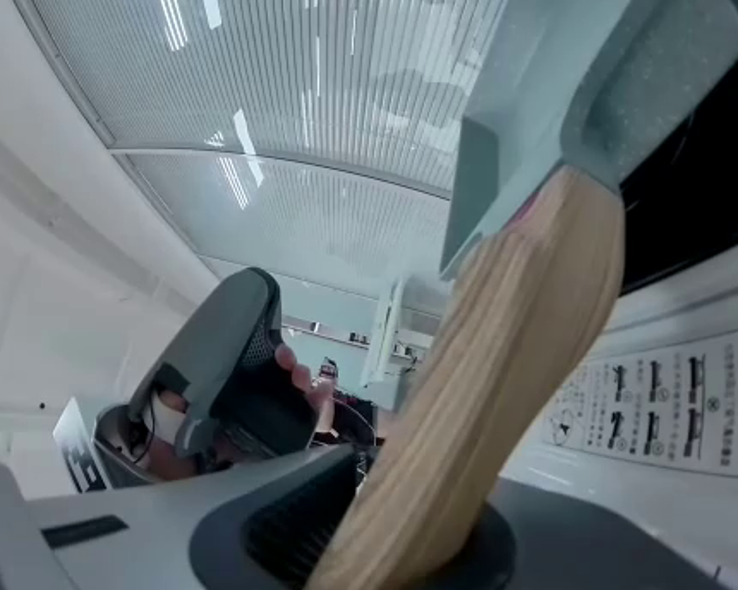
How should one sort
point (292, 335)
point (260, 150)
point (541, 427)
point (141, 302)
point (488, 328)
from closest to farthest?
point (488, 328)
point (541, 427)
point (260, 150)
point (141, 302)
point (292, 335)

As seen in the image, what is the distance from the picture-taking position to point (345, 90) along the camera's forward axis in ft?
2.12

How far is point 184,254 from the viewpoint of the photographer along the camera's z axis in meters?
1.93

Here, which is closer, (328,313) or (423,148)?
(423,148)

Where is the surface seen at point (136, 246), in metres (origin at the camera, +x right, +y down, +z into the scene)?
(-2.206, -0.525, 1.992)

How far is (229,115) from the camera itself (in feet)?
2.53

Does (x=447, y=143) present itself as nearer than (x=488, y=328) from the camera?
No

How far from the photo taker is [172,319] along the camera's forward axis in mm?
3141

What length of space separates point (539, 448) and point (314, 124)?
960mm

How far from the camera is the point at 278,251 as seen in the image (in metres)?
1.64

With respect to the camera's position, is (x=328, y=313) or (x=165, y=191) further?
(x=328, y=313)

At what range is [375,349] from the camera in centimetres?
160.8

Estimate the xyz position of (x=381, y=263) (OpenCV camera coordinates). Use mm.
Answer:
(74, -185, 1498)

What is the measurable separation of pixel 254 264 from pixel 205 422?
2.00 meters

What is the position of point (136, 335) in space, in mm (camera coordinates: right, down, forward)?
(-2819, 413, 2493)

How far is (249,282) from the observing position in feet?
0.43

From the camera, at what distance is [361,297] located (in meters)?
2.02

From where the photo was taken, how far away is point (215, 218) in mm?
1429

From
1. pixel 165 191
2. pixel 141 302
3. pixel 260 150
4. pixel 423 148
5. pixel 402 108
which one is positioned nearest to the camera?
pixel 402 108

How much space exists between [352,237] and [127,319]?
291.5 centimetres

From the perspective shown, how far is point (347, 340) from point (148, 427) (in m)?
3.80

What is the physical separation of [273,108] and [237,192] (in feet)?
1.83

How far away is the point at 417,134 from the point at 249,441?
860 millimetres
